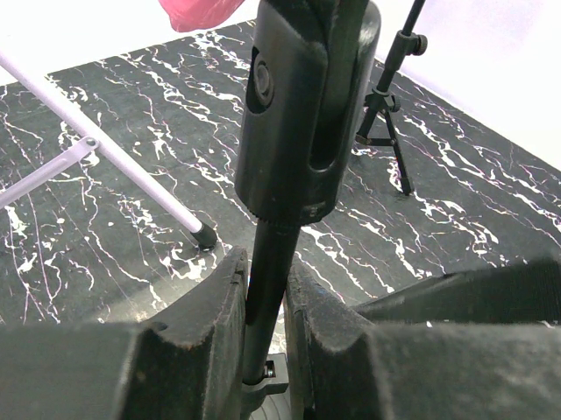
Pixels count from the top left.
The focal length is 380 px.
I'm trying to figure out how much farther back the spot at (162, 145) is than the spot at (316, 195). Any idea?
Roughly 38 cm.

I'm trying to figure out how much farther back the spot at (60, 69) is than the spot at (450, 270). Any idea?
Roughly 12 cm.

I'm trying to figure out how much farther back the spot at (102, 214) is than the spot at (331, 80). Any idea?
Roughly 31 cm.

What is the distance between the spot at (102, 214) and the spot at (331, 80), measured point to point?
Roughly 37 cm.

Based on this photo, what's the distance between the spot at (162, 145) and the spot at (450, 270)?
Roughly 37 cm.

Depth of the spot at (347, 134) from the viewer?
Roughly 8 cm.

